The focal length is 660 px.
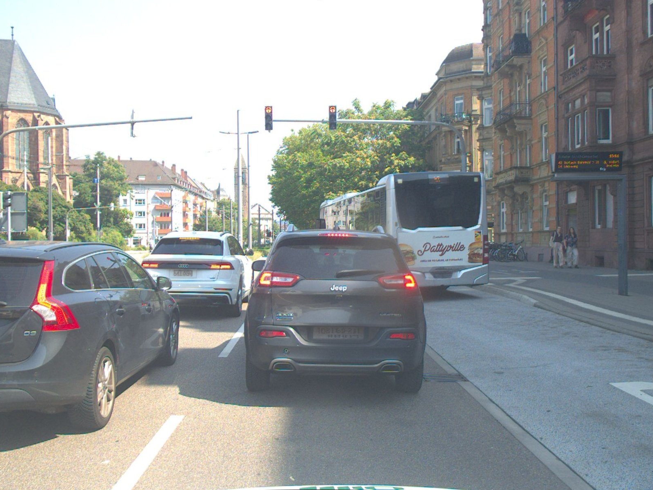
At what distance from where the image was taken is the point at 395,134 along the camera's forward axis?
68.0 metres

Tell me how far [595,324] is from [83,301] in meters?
8.98

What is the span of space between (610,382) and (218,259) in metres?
7.62

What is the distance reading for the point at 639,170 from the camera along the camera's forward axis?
2691cm

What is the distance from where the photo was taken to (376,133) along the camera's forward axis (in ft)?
248

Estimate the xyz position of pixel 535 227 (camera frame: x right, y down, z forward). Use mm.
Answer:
(12236, -961, 38747)

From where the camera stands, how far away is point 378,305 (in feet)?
20.1

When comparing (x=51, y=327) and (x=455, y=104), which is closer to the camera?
(x=51, y=327)

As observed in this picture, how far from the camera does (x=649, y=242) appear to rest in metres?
26.3

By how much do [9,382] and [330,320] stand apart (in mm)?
2736

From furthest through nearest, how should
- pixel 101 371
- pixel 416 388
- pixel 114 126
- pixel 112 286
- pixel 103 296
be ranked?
pixel 114 126
pixel 416 388
pixel 112 286
pixel 103 296
pixel 101 371

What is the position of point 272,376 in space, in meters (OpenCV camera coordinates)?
(-0.57, 1.31, 6.90)

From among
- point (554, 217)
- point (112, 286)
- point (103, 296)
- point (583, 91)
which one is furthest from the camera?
point (554, 217)

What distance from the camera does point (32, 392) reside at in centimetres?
458

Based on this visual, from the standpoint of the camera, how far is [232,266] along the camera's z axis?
1279 centimetres

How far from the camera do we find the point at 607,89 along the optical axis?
28.3 metres

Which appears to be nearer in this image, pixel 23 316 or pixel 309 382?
pixel 23 316

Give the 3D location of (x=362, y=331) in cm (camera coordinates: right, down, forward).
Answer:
(34, 77, 618)

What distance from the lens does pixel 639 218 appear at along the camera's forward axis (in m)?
27.0

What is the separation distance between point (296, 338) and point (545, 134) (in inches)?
1357

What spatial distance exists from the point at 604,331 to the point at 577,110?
21595mm

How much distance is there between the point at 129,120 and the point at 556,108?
22894 millimetres

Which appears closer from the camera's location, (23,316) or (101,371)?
(23,316)
